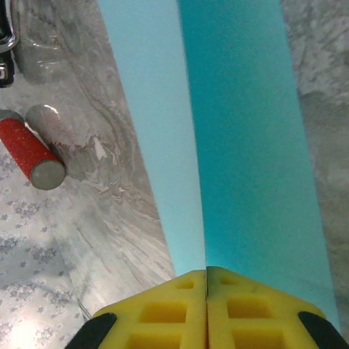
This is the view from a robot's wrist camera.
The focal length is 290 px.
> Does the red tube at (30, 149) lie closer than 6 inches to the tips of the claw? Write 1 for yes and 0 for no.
0
